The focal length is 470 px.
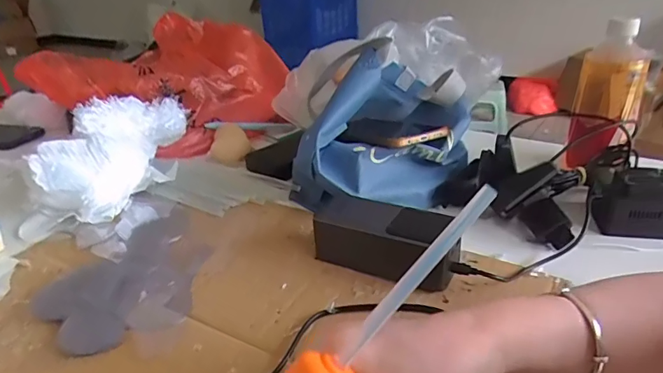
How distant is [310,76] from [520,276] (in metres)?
0.485

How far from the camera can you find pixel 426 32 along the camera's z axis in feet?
2.156

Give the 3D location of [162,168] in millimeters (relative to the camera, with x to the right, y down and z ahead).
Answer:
(-228, -24, 639)

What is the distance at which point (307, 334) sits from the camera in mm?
375

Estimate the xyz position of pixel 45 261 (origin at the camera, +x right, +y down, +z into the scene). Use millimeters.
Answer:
(-302, 80, 501)

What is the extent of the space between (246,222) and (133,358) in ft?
0.647

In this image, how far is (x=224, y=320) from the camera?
405 millimetres

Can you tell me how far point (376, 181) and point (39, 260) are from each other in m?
0.371

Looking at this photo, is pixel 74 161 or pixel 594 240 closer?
pixel 594 240

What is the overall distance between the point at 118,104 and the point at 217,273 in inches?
13.36

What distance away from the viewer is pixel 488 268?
451 millimetres

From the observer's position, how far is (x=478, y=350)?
25.1 cm

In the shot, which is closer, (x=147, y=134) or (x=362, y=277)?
(x=362, y=277)

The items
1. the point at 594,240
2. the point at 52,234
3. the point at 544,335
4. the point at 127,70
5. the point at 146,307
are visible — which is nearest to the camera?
the point at 544,335

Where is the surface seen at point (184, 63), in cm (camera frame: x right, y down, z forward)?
(-28.3, -23.5, 91.0)

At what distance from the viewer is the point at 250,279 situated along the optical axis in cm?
45.0

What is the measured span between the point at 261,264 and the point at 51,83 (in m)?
0.525

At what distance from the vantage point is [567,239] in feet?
1.518

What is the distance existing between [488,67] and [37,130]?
81.4 cm

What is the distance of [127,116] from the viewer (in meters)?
0.654

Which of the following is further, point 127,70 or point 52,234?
point 127,70

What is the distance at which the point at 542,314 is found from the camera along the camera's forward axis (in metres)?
0.274

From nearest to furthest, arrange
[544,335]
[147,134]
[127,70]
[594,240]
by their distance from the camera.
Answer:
[544,335], [594,240], [147,134], [127,70]
